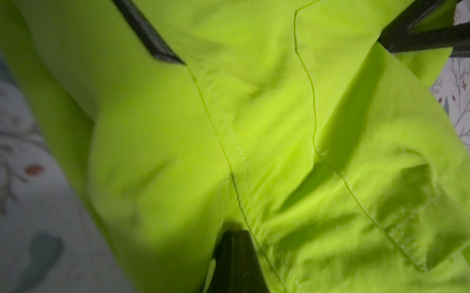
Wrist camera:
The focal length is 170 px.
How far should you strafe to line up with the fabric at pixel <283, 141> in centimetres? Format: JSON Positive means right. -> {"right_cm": 2.9}
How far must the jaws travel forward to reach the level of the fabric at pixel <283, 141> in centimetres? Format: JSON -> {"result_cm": 2.8}
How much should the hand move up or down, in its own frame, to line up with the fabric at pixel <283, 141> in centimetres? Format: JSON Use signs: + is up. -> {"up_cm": 4.5}
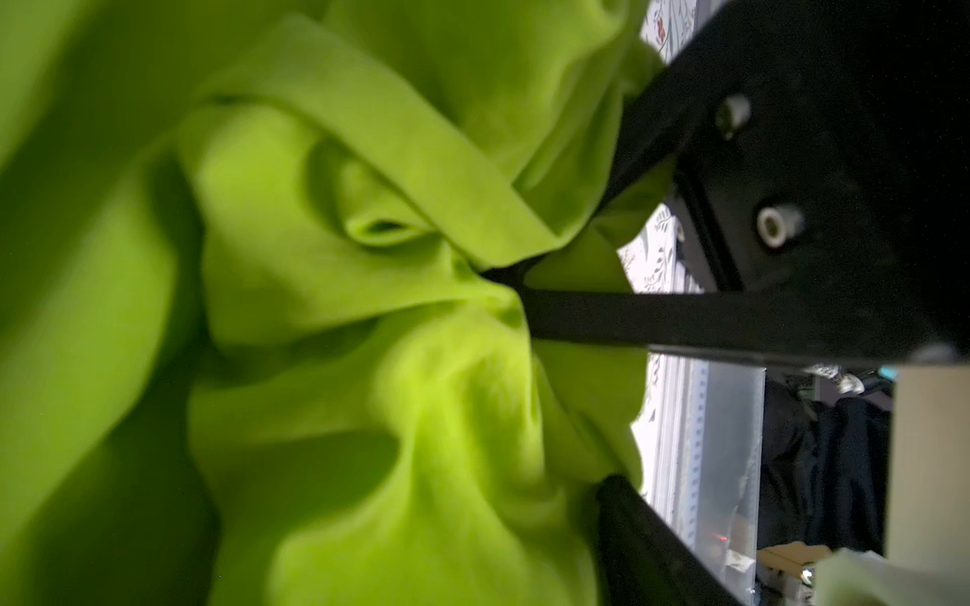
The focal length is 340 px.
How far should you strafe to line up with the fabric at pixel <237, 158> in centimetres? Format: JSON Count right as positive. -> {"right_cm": -3.7}
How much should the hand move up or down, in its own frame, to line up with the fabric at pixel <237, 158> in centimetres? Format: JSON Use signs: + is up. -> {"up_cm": 8.3}
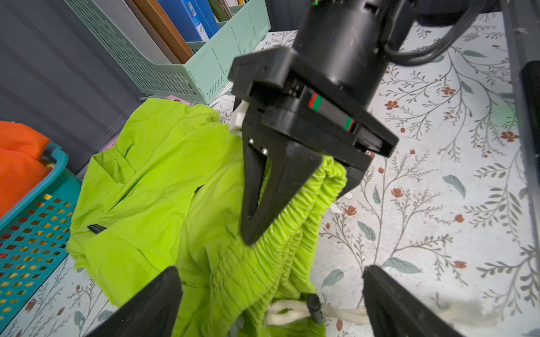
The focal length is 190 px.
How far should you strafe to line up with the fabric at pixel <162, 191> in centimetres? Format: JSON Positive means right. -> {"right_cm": -16.7}
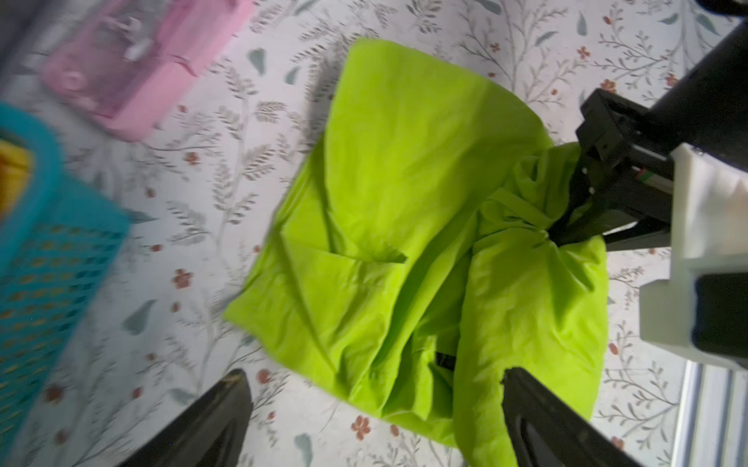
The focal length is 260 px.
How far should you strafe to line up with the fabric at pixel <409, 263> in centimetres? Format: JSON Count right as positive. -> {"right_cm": 3.1}
